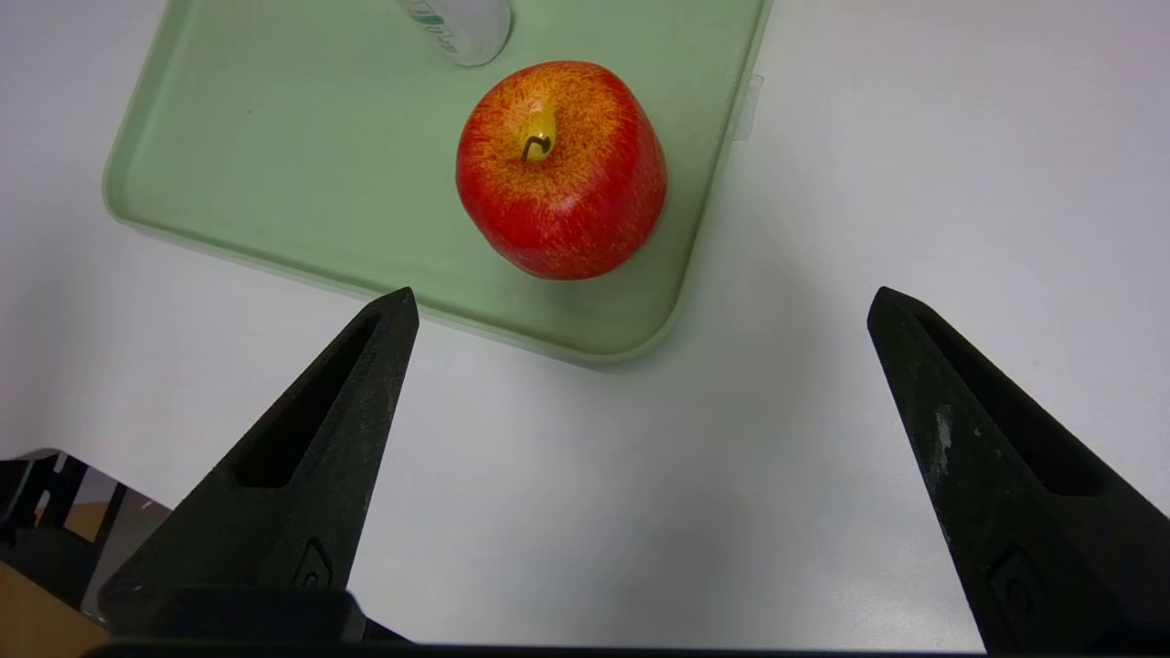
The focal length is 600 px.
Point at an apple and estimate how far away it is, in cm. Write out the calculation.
Position in the image: (558, 158)
Edge pixels: (500, 82), (624, 260)
Size in pixels = √((624 − 500)² + (260 − 82)²) = 217 px
Actual size ≈ 7.9 cm
Distance from the camera = focal length × actual size ÷ size in pixels = 600 × 7.9 ÷ 217 = 21.8 cm
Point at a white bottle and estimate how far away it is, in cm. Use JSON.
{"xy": [481, 30], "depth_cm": 28.4}
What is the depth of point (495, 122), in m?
0.211
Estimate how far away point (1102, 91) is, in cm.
21.5
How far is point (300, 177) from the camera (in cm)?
33.0
